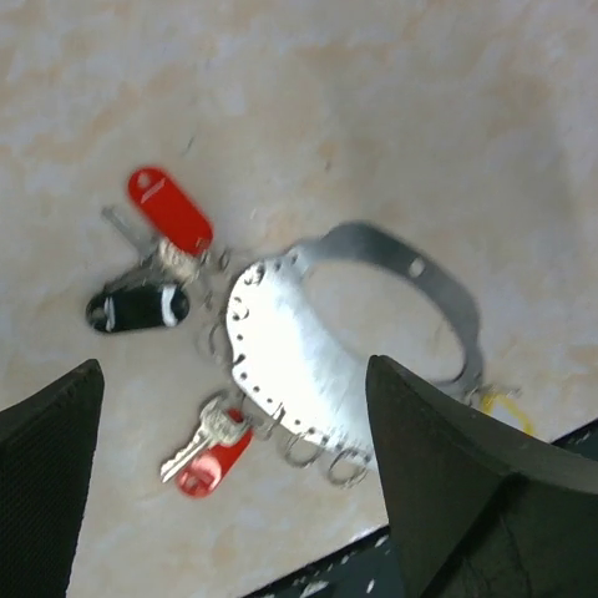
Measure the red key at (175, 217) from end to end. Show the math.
True span: about 5.0 cm
Edges: (134, 171), (205, 250)
Span in the image = sqrt((205 - 134)^2 + (250 - 171)^2) = 106 px
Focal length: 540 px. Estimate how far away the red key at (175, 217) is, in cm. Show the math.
Distance = focal length * true span / span in the image = 540 * 5.0 / 106 = 25.5 cm
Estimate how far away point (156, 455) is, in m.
0.265
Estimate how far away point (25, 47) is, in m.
0.237
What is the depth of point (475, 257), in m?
0.307
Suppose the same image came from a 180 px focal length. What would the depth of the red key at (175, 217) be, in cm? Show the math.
Distance = focal length * true span / span in the image = 180 * 5.0 / 106 = 8.5 cm
